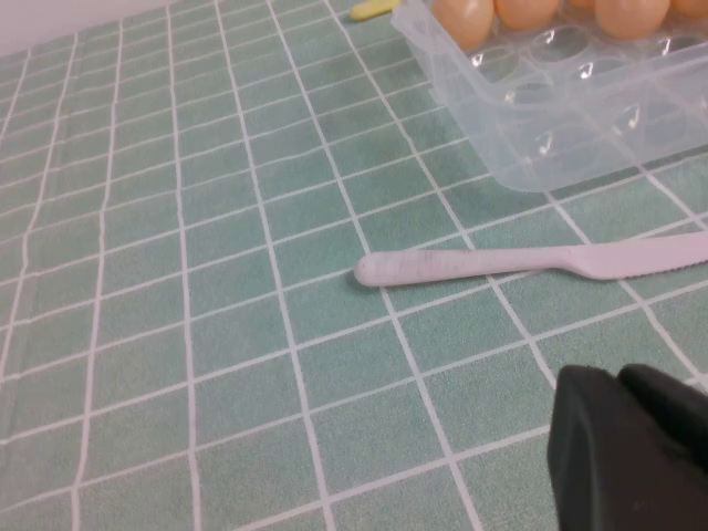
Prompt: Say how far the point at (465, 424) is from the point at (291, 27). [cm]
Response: 43.9

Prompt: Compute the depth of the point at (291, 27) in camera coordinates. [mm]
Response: 588

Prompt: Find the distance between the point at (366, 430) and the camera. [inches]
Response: 10.4

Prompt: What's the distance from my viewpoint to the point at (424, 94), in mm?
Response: 456

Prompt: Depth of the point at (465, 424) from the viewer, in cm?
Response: 25.8

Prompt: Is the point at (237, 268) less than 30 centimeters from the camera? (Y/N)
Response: N.

